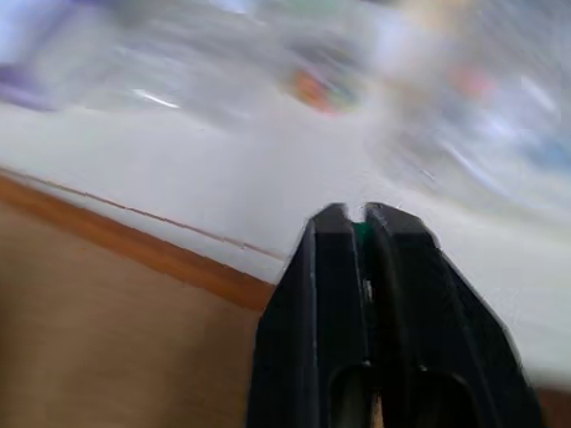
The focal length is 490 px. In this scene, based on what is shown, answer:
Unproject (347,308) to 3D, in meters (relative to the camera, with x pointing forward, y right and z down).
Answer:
(0.065, 0.008, 0.012)

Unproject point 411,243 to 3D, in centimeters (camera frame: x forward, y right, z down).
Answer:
(7.5, 1.9, 0.4)

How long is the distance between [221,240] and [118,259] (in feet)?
0.20

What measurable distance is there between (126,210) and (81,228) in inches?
1.32

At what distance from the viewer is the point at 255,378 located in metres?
0.06

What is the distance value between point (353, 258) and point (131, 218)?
0.24 metres

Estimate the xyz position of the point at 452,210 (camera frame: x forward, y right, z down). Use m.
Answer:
(0.337, 0.115, -0.003)

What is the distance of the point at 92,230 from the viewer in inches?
10.78

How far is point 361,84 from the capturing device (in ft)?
1.40

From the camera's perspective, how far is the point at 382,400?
68 millimetres

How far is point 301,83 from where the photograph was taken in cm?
41.7

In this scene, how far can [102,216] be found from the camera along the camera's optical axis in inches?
11.13

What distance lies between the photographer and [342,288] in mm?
68

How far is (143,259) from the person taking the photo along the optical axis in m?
0.27

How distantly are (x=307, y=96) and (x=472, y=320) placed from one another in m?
0.36

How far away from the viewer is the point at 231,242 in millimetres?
293
